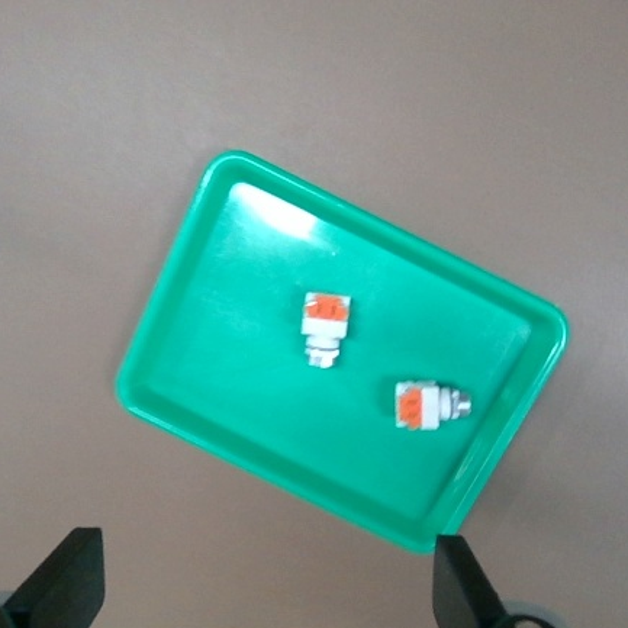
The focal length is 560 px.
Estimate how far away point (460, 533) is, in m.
0.537
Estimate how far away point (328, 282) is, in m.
0.502
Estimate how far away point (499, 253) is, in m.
0.486
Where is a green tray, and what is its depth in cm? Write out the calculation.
Pixel: (215, 370)
Endpoints: (163, 270), (509, 441)
Span in the image = sqrt((509 - 163)**2 + (441 - 270)**2) = 386 px
Physical span ~ 33.6 cm
Depth = focal length * physical span / span in the image = 560 * 33.6 / 386 = 48.7 cm
